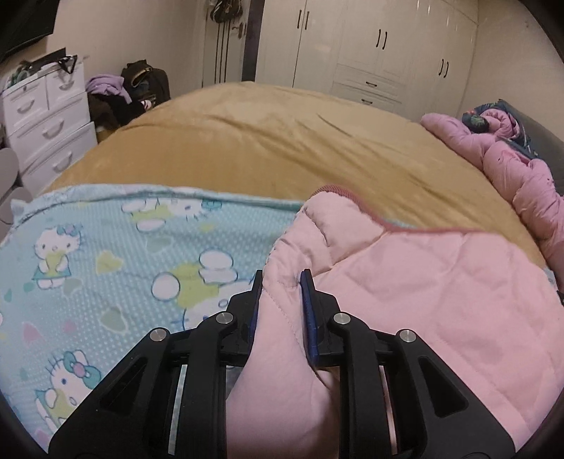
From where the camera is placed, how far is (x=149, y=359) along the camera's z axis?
0.049 meters

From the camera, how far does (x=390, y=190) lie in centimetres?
36.1

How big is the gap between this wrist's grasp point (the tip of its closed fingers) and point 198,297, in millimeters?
93

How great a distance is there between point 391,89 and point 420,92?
1.248 ft

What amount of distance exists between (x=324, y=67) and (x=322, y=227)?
2.258 m

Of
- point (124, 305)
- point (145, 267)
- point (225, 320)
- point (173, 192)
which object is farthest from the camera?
point (173, 192)

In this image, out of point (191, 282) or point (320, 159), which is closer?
point (191, 282)

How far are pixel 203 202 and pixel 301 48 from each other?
219.1 centimetres

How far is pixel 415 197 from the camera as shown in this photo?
365 mm

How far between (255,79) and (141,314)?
92.98 inches

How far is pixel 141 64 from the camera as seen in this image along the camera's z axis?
114.8cm

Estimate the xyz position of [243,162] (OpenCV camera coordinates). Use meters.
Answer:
(-0.065, -0.105, 0.356)

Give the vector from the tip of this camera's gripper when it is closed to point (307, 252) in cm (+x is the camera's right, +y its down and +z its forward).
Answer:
(1.7, -1.6, 1.4)

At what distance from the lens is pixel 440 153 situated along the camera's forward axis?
74.2 cm

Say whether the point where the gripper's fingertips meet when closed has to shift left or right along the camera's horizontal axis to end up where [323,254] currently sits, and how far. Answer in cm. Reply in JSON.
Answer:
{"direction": "right", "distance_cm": 3.0}

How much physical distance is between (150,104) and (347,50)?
6.058 feet

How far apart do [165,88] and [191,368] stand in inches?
78.39

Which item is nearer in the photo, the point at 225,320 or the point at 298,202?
the point at 225,320

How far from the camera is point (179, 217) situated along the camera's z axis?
23.9 cm

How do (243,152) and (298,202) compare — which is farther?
(243,152)

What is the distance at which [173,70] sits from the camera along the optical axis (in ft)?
5.976

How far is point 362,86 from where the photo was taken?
1.807 meters

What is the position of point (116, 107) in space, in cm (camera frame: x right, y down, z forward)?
(-95.6, -67.6, 84.1)

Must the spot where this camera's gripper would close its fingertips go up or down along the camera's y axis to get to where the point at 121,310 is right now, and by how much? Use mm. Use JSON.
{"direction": "down", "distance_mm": 43}

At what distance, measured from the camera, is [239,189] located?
11.61 inches

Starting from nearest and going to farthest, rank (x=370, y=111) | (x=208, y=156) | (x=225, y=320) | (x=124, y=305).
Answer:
(x=225, y=320), (x=124, y=305), (x=208, y=156), (x=370, y=111)

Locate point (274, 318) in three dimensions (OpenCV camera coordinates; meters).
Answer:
(-0.003, 0.042, 0.090)
